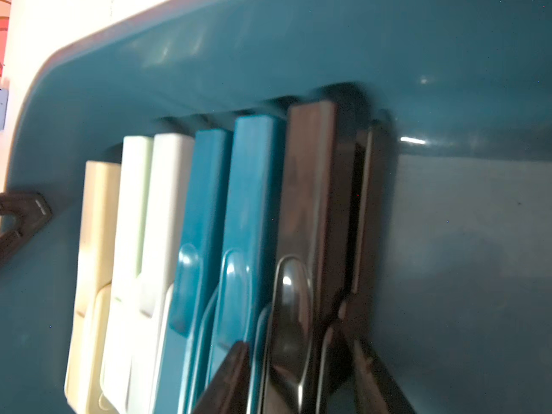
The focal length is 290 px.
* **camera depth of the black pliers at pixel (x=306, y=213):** 0.094 meters
